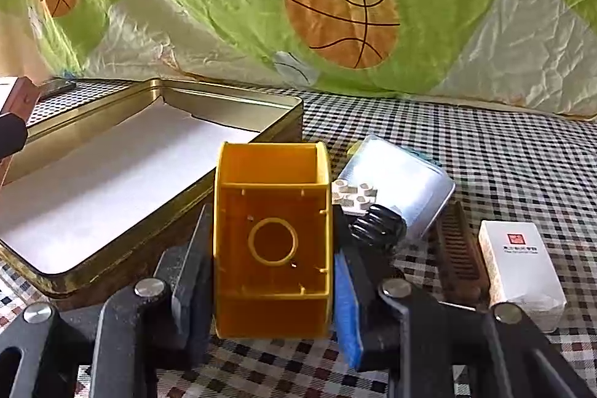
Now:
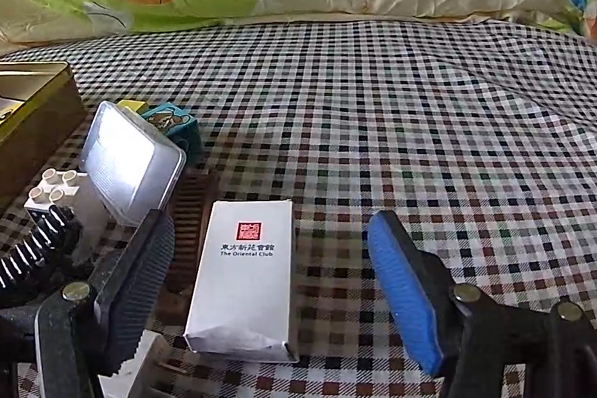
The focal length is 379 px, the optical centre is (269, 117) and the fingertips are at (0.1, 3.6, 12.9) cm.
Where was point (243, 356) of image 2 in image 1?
[538, 316]
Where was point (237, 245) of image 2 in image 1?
[512, 246]
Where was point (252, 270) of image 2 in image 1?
[529, 262]
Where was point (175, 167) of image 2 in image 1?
[448, 193]
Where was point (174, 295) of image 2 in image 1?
[471, 282]
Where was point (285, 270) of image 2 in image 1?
[549, 262]
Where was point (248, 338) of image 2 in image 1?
[544, 301]
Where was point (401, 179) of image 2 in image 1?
[578, 225]
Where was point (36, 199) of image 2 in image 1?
[339, 201]
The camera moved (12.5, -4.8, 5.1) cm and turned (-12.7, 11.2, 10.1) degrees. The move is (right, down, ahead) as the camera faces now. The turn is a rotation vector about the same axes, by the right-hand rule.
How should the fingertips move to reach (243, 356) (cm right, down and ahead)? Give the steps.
Same point in image 1: (538, 316)
Lens distortion: too large to triangulate
Estimated depth ≈ 13.1 cm
Right of the camera ≈ -1.1 cm
Down from the camera ≈ 9.6 cm
Offset = (right, down, depth) − fingertips = (-1.1, 9.6, 13.1) − (0.1, 3.6, 12.9) = (-1.2, 6.0, 0.2) cm
Would closing now pinch that exact spot? no
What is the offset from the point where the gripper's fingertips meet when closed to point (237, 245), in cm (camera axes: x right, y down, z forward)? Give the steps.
Same point in image 1: (512, 246)
Lens distortion: too large to triangulate
Estimated depth ≈ 16.3 cm
Right of the camera ≈ -1.5 cm
Down from the camera ≈ 5.7 cm
Offset = (right, down, depth) − fingertips = (-1.5, 5.7, 16.3) − (0.1, 3.6, 12.9) = (-1.6, 2.1, 3.4) cm
Would closing now pinch that exact spot? no
